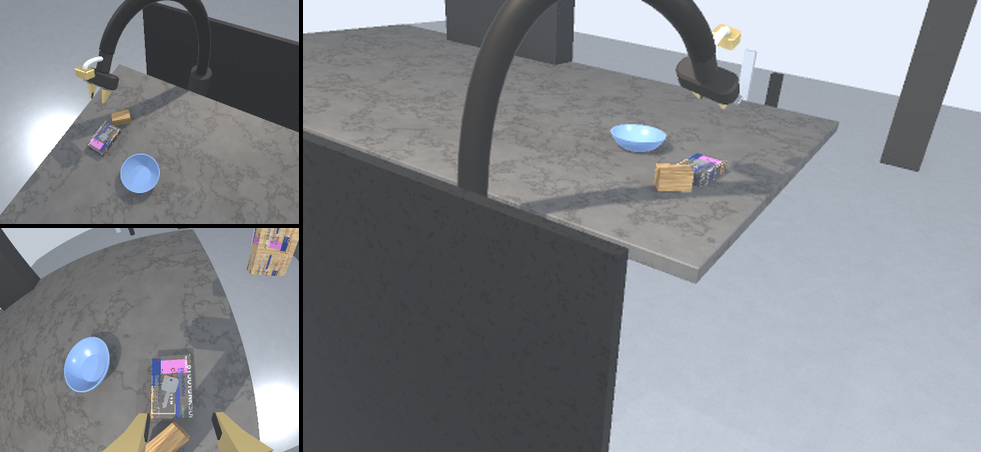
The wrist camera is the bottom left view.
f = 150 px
The camera's distance to the block at 166,443 comes out to 190 mm.
The direct distance between the block at 166,443 and the surface at 202,260 works out to 503 mm.
The surface at 202,337 is at a depth of 303 mm.
The depth at the box at 183,391 is 237 mm.
In camera coordinates, the bowl at 86,364 has a depth of 344 mm.
The depth of the surface at 130,345 exceeds that of the key at 168,388 by 97 mm.
The bowl at 86,364 and the key at 168,388 sit about 212 mm from each other.
